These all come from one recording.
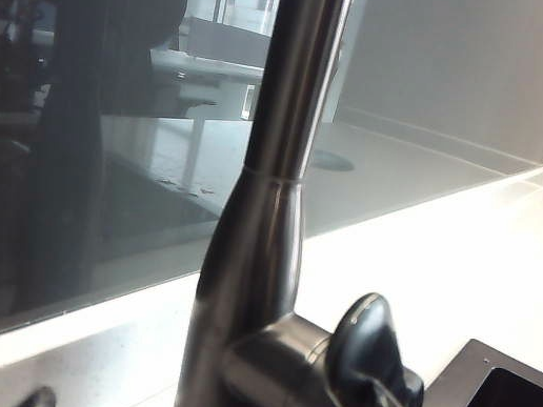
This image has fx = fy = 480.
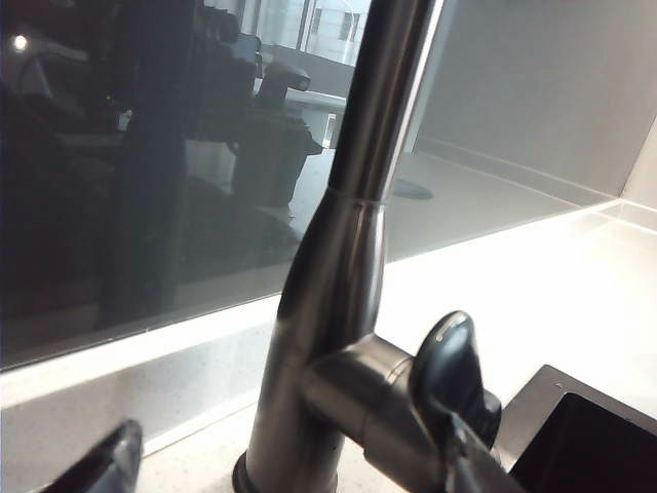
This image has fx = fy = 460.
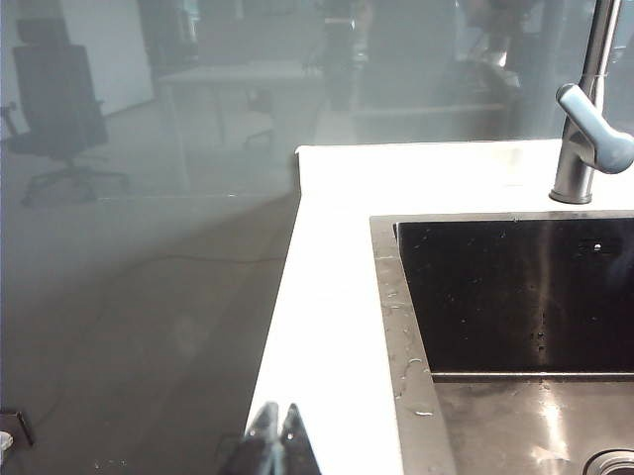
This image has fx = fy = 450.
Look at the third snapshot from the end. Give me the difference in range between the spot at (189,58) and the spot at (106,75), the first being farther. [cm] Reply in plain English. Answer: Roughly 3 cm.
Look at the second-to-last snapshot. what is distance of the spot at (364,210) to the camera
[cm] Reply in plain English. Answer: Somewhere near 17 cm.
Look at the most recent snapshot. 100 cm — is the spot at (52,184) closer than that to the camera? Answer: yep
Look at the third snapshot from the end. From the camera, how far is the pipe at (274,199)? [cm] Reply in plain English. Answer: Approximately 17 cm.
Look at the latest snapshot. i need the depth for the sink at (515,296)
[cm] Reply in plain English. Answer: That's 52 cm.
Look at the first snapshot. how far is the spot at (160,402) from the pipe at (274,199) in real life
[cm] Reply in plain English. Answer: I get 15 cm.
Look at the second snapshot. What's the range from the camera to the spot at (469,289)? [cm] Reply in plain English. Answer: Somewhere near 51 cm.
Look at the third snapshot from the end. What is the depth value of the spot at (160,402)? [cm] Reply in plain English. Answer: Depth: 25 cm.
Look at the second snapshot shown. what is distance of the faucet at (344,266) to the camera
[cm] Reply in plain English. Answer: Looks like 17 cm.
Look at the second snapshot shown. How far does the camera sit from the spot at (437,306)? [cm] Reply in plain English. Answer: Depth: 46 cm.
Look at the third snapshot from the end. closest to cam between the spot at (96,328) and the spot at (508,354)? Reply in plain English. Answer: The spot at (96,328) is in front.
